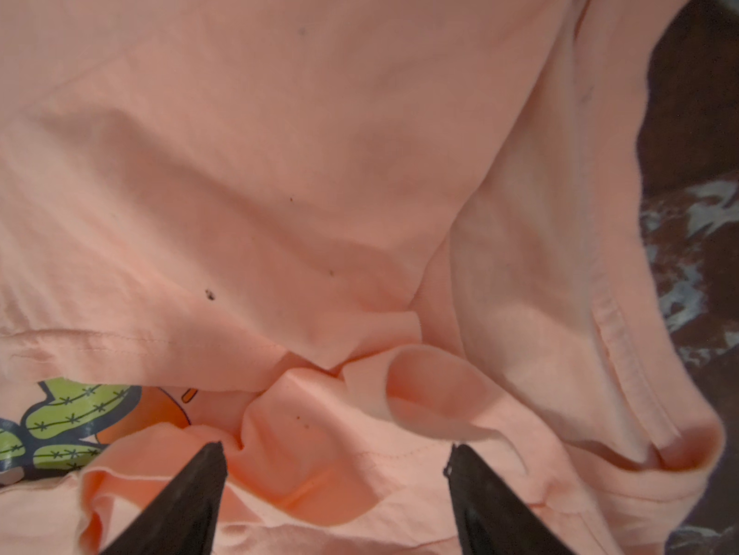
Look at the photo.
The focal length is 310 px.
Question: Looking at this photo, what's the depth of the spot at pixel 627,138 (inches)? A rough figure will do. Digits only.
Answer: 5

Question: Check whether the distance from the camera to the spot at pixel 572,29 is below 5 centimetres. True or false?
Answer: False

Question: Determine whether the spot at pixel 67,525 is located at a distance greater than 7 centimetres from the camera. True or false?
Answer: True

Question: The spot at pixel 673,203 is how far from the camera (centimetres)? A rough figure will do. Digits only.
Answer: 12

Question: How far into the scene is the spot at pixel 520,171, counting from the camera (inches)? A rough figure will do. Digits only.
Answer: 5

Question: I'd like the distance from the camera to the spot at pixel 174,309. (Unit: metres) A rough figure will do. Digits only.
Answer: 0.12

